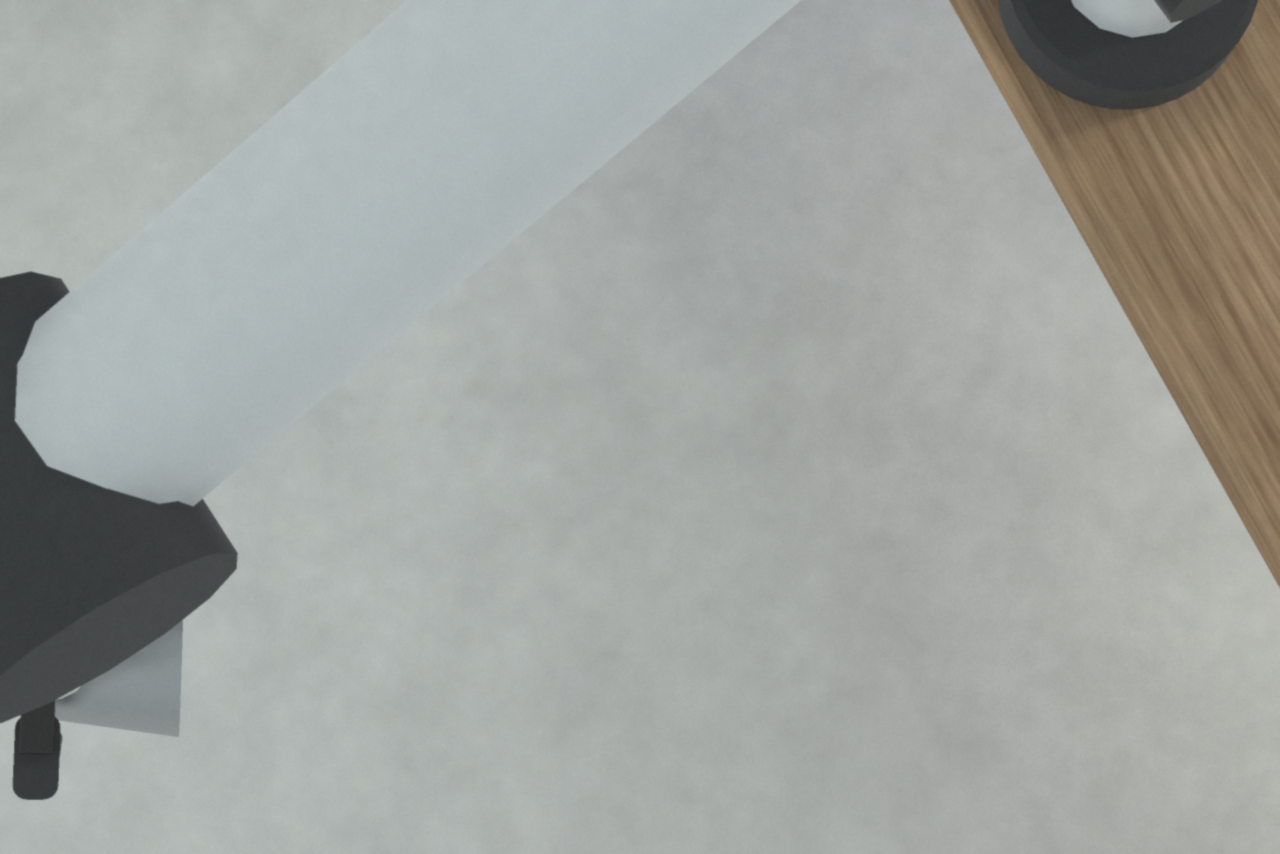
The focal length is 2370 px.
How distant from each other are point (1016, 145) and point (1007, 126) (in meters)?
0.016

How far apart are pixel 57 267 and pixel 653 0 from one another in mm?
1290

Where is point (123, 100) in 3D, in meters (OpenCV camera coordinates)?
(-0.394, -0.249, 1.803)

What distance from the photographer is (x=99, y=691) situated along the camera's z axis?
0.874 metres

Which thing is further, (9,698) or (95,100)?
(95,100)

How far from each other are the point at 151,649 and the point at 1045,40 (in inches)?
18.00

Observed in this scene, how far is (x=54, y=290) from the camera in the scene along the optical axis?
2.095 feet

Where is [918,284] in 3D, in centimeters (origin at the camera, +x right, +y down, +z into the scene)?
(20.8, -10.7, 177.0)

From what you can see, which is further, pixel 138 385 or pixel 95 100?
pixel 95 100

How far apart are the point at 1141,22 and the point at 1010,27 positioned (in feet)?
0.213

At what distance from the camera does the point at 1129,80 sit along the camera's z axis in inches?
39.94

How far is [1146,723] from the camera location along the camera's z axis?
1714 mm

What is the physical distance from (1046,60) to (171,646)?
0.450 metres

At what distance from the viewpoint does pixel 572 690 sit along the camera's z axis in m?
1.725

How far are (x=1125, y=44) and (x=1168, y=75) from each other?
23 mm

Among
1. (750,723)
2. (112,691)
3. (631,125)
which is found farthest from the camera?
(750,723)

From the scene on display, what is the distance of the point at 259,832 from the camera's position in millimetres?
1712

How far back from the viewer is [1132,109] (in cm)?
104.4

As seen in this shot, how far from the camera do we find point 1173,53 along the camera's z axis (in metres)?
1.016

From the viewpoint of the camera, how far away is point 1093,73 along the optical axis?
1016 mm

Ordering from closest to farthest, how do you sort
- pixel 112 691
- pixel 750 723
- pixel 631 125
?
pixel 631 125 → pixel 112 691 → pixel 750 723

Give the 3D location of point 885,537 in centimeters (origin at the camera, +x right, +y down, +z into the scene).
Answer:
(18.1, 8.1, 173.9)

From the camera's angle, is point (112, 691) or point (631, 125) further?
point (112, 691)
